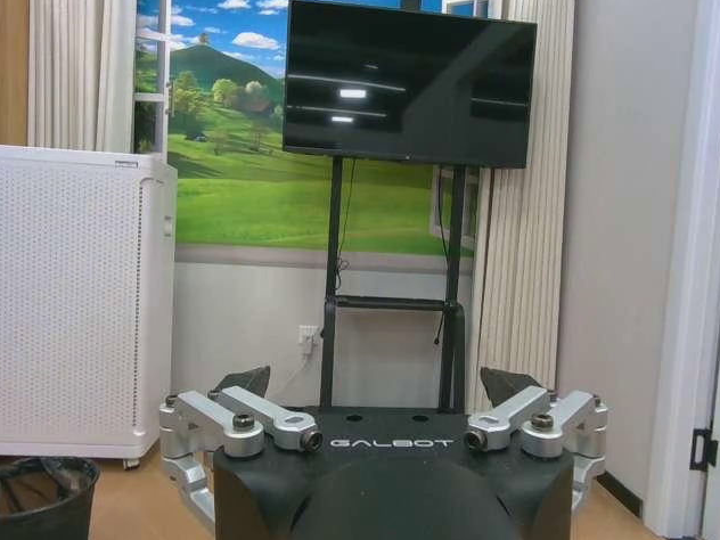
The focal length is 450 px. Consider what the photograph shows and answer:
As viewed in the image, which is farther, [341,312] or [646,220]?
[341,312]

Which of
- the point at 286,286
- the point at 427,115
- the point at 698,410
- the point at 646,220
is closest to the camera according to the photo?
the point at 698,410

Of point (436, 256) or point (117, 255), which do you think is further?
point (436, 256)

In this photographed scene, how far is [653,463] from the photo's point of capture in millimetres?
1356

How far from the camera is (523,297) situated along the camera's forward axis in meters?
1.896

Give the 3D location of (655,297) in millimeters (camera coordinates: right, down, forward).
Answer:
(930, 88, 1401)

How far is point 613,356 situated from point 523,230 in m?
0.598

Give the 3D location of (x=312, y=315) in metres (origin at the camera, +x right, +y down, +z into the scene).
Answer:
(-0.213, 0.202, 1.994)

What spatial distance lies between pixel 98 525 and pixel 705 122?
198.8 centimetres

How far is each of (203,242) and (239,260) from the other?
0.177m

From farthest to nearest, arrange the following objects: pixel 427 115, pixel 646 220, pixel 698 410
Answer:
pixel 427 115, pixel 646 220, pixel 698 410

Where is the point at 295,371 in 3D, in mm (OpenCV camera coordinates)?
(-292, 462, 2006)

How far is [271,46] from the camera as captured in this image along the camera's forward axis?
190.9cm

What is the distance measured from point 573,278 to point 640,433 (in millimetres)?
651

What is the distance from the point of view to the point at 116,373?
1.437 m

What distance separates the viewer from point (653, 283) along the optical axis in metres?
1.409

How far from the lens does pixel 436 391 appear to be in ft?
6.738

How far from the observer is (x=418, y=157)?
1734 mm

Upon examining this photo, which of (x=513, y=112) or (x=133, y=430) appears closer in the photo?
(x=133, y=430)

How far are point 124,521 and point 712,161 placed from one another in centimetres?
193.6

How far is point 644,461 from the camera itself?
4.624ft

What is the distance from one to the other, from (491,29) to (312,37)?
68.7cm

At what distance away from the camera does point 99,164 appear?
54.83 inches
